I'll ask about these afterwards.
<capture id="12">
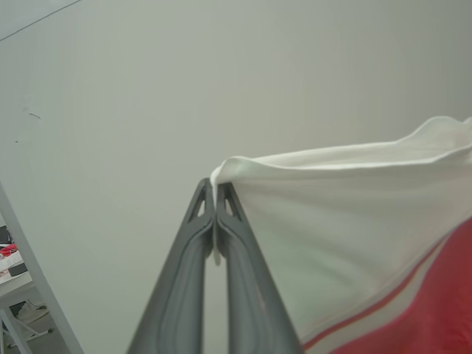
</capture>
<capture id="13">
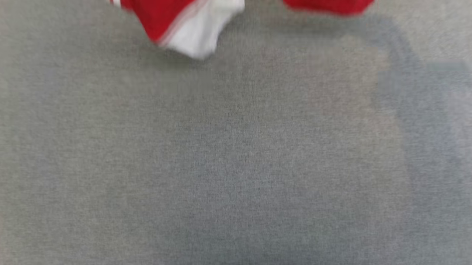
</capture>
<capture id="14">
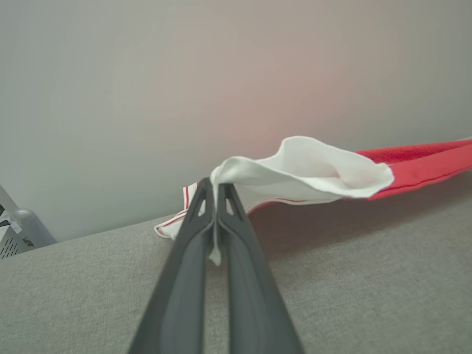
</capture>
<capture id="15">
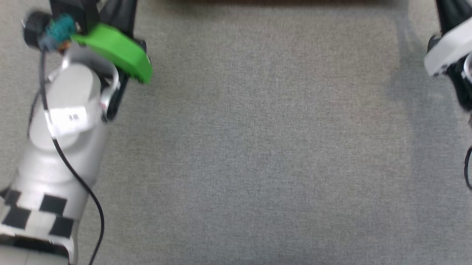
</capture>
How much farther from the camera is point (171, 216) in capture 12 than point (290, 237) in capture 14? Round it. 15 cm
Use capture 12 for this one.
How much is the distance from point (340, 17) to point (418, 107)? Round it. 23 cm
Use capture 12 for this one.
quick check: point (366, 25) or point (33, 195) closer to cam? point (33, 195)
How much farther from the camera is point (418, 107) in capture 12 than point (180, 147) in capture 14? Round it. 8 cm
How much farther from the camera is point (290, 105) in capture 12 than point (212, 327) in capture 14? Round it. 22 cm
